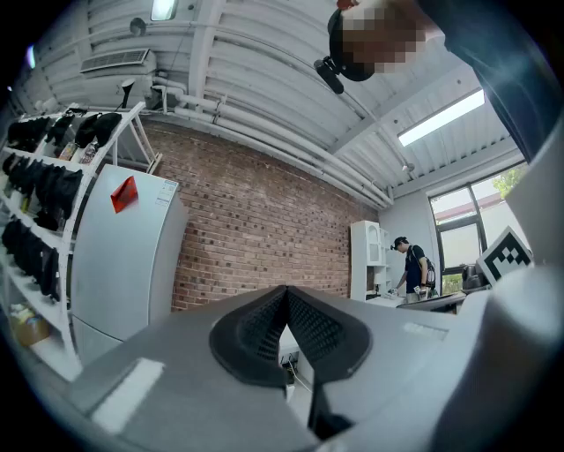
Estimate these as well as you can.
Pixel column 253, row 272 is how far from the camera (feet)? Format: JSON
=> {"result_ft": 3.8}
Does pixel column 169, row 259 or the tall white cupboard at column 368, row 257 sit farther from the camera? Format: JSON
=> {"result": "tall white cupboard at column 368, row 257"}
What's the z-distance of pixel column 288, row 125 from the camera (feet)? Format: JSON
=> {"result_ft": 4.8}
